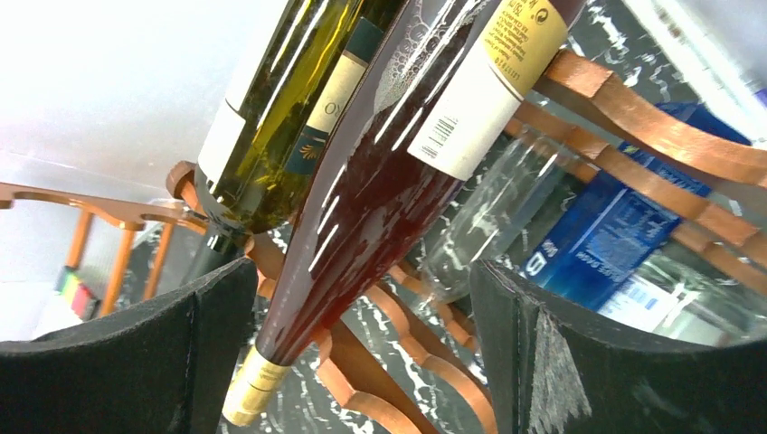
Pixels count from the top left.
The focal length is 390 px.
Q1. Someone facing the camera is told to glance toward the wine rack seen at (728,165). With 12 o'clock straight ahead, should they glance nearer 3 o'clock or 9 o'clock? Format: JSON
A1. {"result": "9 o'clock"}

Q2. Reading the photo left to right like a line of English text, do you come to the wine rack seen at (728,165) before or after the photo's centre? Format: JSON
A2. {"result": "after"}

